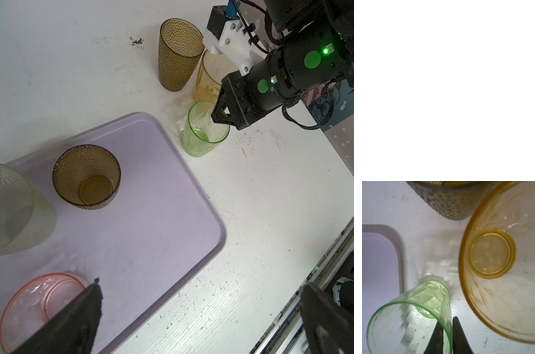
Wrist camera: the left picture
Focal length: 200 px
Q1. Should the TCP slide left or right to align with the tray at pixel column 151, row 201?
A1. Left.

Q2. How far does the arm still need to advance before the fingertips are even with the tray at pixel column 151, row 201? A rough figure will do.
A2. 22 centimetres.

